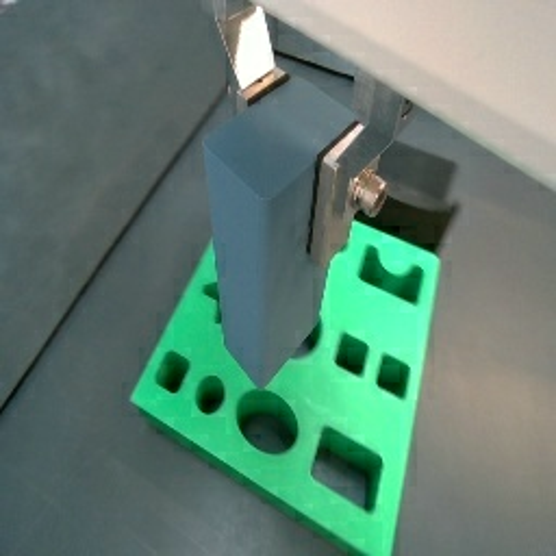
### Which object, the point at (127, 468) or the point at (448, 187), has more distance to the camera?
the point at (448, 187)

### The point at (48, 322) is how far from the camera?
372 millimeters

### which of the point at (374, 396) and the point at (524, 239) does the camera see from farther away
the point at (524, 239)

